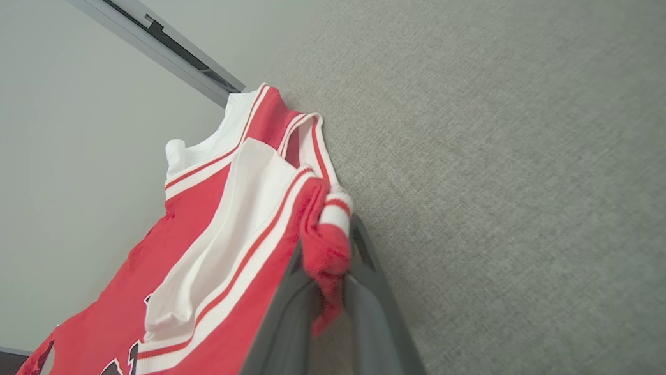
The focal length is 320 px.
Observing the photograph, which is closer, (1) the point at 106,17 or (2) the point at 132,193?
(1) the point at 106,17

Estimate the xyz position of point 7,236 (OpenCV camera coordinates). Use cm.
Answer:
(-73.9, 10.9, 68.0)

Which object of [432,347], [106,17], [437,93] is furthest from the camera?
[106,17]

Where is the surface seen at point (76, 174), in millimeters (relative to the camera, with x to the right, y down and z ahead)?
(-557, -28, 670)

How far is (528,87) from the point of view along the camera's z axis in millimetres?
133

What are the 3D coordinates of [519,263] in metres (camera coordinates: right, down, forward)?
(0.060, 0.024, 0.100)

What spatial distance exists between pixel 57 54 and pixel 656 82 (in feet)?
2.580

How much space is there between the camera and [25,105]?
57.7 centimetres

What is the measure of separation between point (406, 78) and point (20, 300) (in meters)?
1.091

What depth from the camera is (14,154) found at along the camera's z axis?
0.609 m

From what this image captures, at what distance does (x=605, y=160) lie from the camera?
0.099m

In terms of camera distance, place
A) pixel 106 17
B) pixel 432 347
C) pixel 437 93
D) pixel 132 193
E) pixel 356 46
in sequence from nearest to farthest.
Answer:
pixel 432 347 → pixel 437 93 → pixel 356 46 → pixel 106 17 → pixel 132 193

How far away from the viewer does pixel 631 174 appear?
0.093 m

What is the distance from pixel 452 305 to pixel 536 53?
0.376ft

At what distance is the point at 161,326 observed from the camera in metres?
0.166

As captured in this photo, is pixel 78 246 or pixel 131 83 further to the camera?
pixel 78 246

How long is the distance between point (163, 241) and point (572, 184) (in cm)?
29.7

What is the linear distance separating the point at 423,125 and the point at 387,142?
0.76 inches

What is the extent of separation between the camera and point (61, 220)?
0.708 m

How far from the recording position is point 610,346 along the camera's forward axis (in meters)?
0.077

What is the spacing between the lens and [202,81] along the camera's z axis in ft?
2.198

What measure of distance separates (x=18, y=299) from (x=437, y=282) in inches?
43.39
